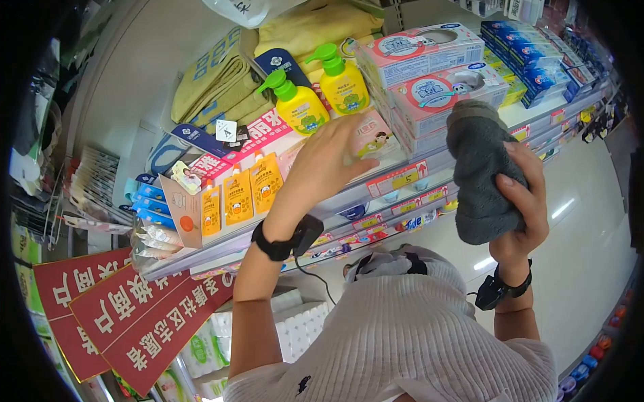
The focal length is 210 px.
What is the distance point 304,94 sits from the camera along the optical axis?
291 millimetres

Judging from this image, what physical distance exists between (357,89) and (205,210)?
1.367 feet

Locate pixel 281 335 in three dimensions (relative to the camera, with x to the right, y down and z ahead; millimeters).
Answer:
(-198, 643, 835)

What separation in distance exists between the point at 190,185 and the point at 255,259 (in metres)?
0.29

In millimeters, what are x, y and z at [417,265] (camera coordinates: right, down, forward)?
(197, 134, 388)

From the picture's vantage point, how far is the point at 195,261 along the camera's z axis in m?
0.47

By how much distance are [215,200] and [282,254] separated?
259mm

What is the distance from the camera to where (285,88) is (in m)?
0.27

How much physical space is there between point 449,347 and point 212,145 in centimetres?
49.2

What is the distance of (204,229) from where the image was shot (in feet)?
1.41

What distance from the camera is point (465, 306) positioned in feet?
0.84

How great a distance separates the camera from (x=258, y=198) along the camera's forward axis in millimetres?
384

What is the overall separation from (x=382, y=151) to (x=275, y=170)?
195mm

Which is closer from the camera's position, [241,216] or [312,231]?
[312,231]

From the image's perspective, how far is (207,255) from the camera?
0.45m

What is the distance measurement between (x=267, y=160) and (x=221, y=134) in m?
0.11

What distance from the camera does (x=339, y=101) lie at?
12.40 inches

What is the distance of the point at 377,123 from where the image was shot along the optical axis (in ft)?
1.04

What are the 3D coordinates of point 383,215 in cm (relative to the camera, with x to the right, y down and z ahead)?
(17.7, 4.3, 58.1)
